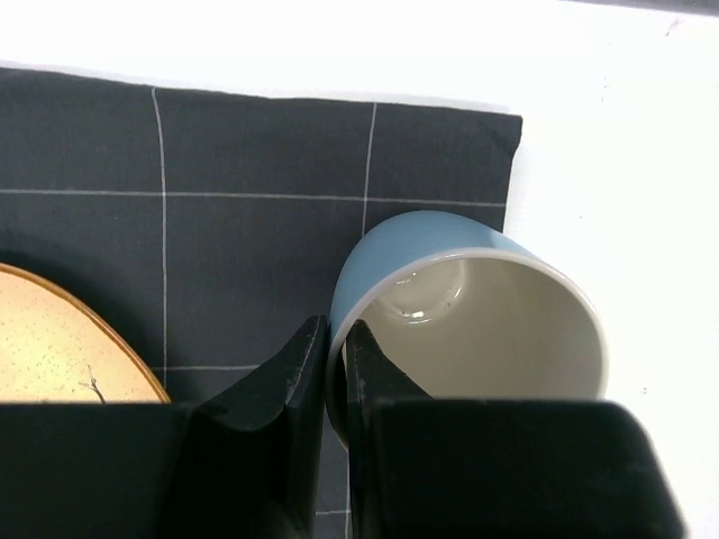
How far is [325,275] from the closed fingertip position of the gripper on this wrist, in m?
0.079

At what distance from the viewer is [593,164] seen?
239 millimetres

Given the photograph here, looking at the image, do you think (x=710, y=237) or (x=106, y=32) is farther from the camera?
(x=710, y=237)

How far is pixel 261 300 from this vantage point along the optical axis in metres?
0.224

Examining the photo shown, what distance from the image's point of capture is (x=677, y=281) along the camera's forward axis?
0.840 ft

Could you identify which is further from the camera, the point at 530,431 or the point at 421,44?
the point at 421,44

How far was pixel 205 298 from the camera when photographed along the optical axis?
22.0 centimetres

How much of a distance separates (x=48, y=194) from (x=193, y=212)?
0.066 meters

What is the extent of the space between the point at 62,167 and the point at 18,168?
0.019m

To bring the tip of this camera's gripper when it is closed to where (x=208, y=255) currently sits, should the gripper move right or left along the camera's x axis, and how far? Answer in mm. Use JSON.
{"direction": "left", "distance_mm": 67}

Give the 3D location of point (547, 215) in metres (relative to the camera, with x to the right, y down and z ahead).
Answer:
(0.106, -0.034, 0.240)

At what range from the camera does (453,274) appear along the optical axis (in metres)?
0.217

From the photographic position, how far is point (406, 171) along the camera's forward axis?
0.721 ft

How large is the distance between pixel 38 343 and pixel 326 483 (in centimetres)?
16.3

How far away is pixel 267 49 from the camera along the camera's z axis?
0.691 feet

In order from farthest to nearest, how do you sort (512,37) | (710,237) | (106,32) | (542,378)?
1. (710,237)
2. (512,37)
3. (106,32)
4. (542,378)

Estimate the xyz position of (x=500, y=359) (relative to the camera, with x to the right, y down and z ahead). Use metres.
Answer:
(0.057, 0.033, 0.172)

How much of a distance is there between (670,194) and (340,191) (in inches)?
7.43

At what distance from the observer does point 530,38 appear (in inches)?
8.82

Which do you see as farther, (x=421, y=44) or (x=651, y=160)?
(x=651, y=160)

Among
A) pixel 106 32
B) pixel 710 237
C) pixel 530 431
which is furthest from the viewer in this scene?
pixel 710 237

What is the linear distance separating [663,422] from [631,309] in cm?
7.9

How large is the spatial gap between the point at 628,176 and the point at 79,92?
0.930ft

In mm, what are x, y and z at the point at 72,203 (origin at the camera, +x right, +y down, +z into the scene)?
(-133, -34, 205)

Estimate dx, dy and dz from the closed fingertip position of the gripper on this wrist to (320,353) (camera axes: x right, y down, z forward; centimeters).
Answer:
(-0.4, 0.4, -2.9)

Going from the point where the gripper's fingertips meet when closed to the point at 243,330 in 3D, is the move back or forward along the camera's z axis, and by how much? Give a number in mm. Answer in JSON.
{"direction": "forward", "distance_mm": 76}

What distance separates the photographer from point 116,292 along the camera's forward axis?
214mm
